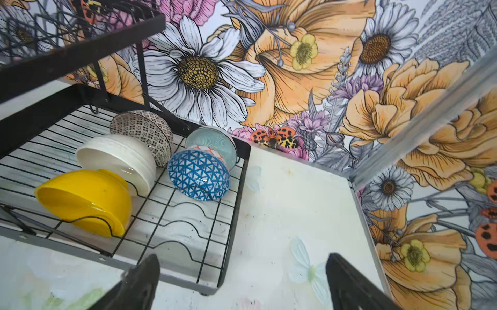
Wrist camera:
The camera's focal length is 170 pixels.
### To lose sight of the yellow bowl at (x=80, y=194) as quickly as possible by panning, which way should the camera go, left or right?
Right.

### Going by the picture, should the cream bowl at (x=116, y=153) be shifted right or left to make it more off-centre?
Left.

